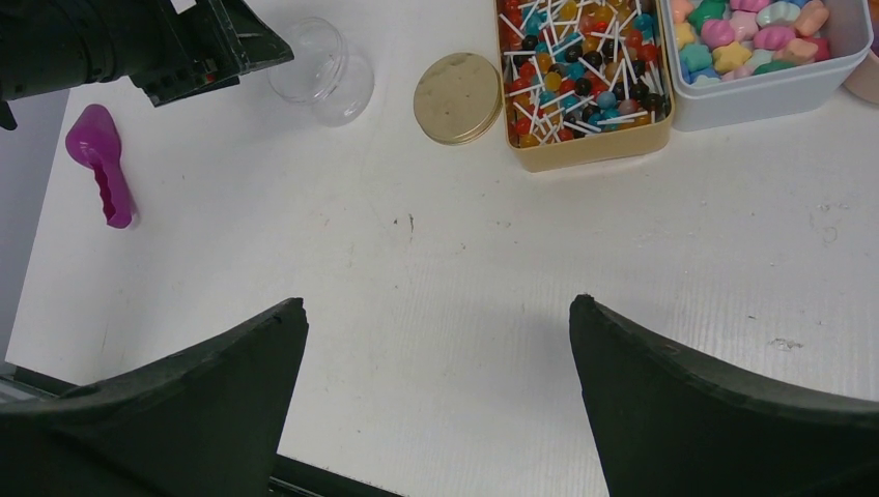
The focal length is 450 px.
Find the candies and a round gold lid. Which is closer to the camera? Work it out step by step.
Candies: pixel (752, 31), depth ≈ 31.0 cm
Round gold lid: pixel (458, 97), depth ≈ 39.5 cm
Comparison: 31.0 < 39.5
Answer: candies
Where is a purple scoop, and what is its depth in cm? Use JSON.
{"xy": [102, 161], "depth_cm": 56.7}
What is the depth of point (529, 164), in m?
0.35
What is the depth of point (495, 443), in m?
0.35
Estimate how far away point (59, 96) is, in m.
0.70
